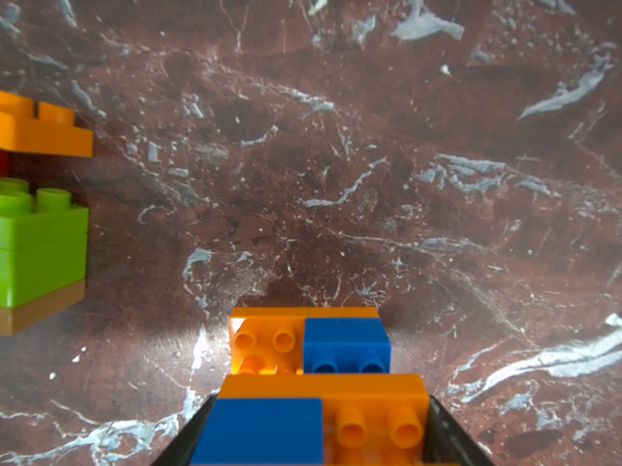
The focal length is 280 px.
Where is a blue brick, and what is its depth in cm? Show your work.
Pixel: (255, 431)
Opposite edges: (202, 432), (322, 432)
Apparent size = 322 - 202 = 120 px
True size: about 3.1 cm
Depth = focal length * true size / apparent size = 280 * 3.1 / 120 = 7.2 cm
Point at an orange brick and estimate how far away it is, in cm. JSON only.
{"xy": [266, 331], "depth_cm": 11.8}
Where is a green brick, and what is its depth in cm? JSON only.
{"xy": [6, 219], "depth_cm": 8.7}
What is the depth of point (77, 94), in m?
0.108
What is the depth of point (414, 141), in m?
0.114
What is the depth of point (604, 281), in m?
0.127
